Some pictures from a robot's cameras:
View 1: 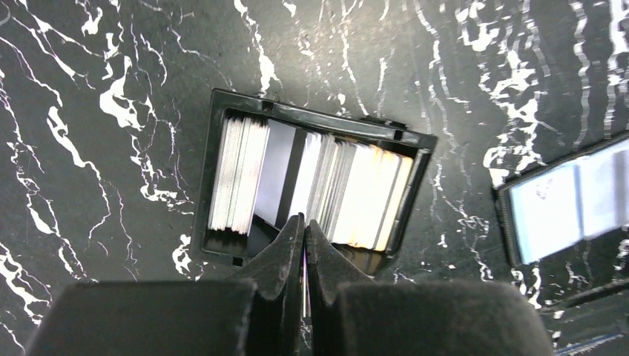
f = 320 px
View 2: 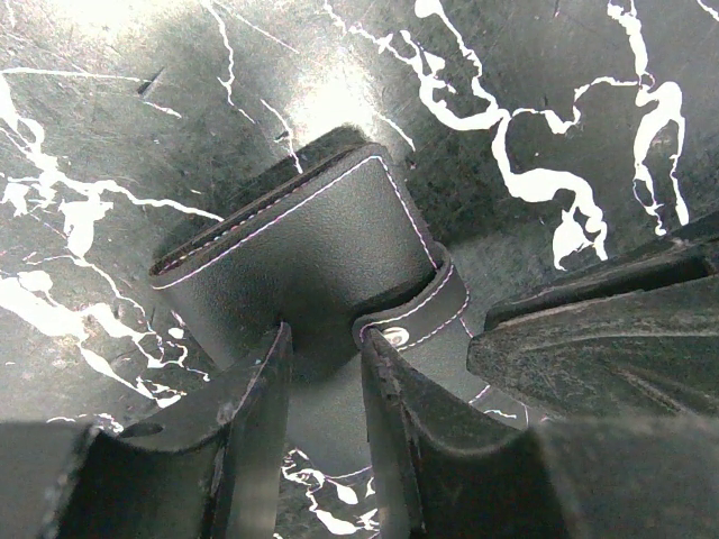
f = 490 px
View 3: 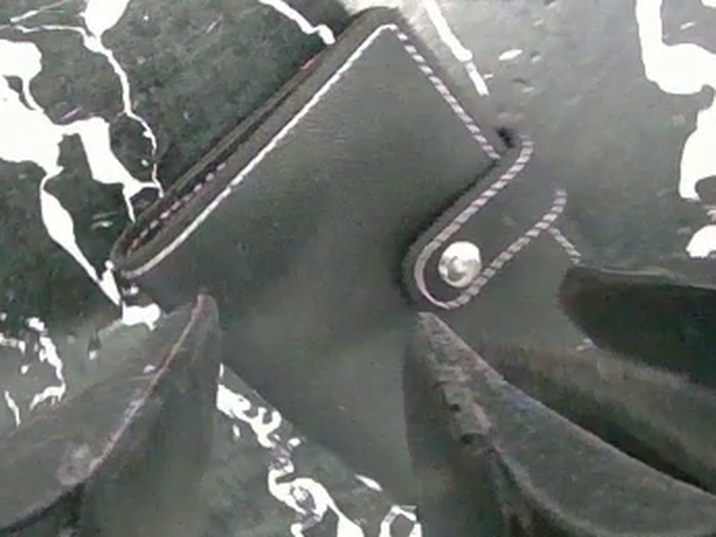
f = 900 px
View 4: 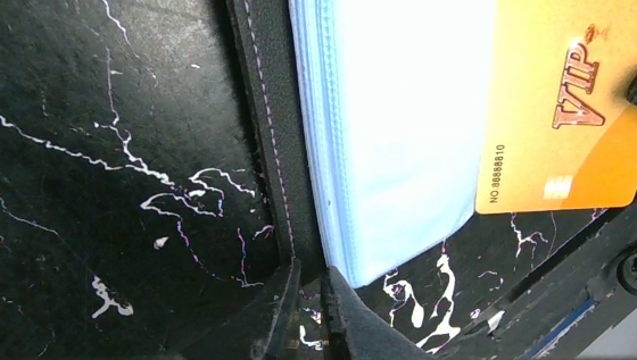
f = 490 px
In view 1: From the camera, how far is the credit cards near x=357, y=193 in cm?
26 centimeters from the camera.
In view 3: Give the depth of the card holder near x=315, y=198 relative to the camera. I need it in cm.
Looks like 18 centimeters.
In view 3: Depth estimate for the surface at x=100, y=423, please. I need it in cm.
That's 10 centimeters.
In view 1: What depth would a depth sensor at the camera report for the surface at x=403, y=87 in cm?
28 centimeters, roughly.
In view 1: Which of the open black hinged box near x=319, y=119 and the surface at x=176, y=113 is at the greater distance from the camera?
The surface at x=176, y=113 lies farther out.
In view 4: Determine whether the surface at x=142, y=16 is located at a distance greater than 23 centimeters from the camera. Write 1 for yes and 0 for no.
0
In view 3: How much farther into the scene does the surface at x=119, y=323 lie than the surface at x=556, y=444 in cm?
Just about 10 centimeters.
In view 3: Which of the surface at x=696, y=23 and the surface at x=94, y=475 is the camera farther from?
My answer is the surface at x=696, y=23.
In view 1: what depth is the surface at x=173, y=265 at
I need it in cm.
It's 31 centimeters away.
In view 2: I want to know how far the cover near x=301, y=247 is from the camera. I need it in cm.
It's roughly 14 centimeters from the lens.
